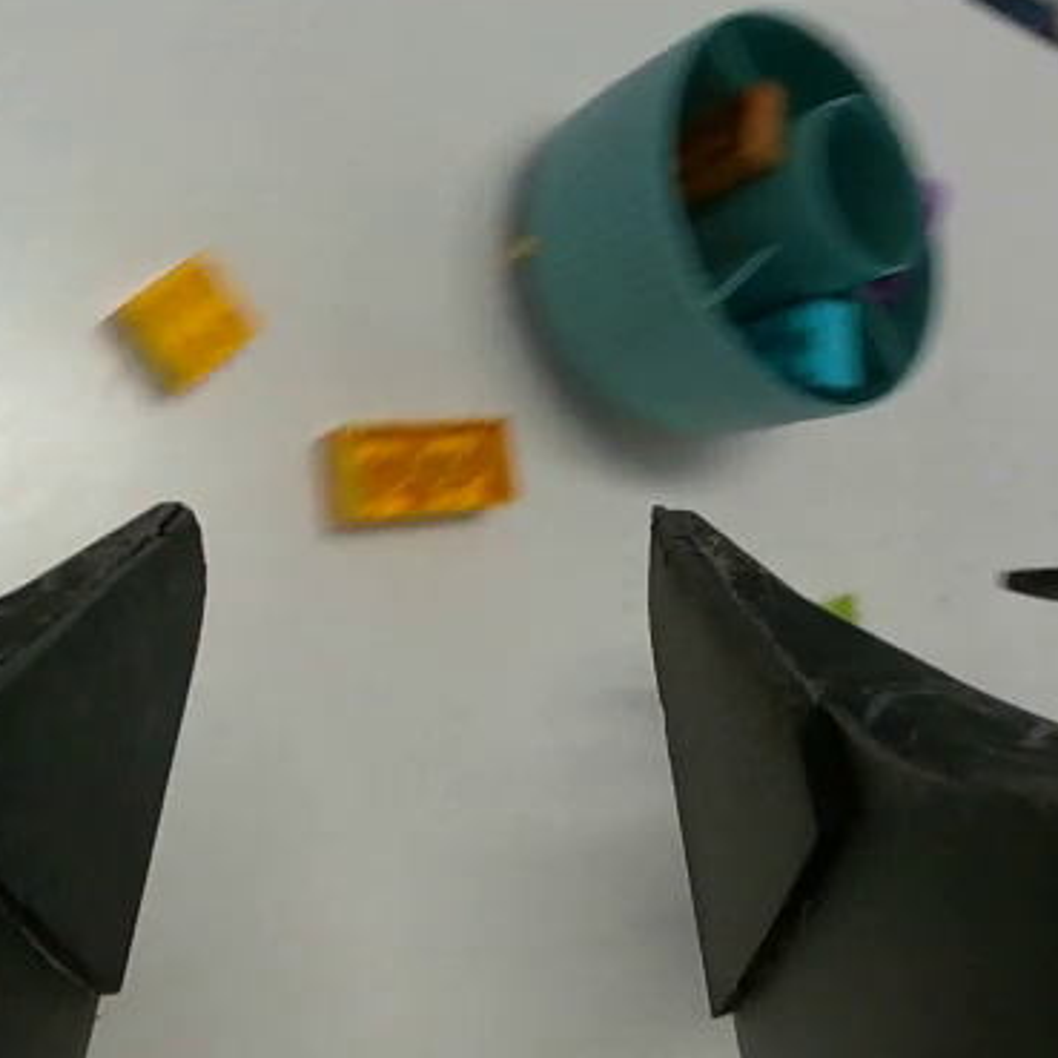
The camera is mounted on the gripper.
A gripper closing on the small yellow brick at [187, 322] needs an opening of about 3.5cm.
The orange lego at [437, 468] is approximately 3.2cm in width.
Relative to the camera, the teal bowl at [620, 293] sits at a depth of 38.5cm.
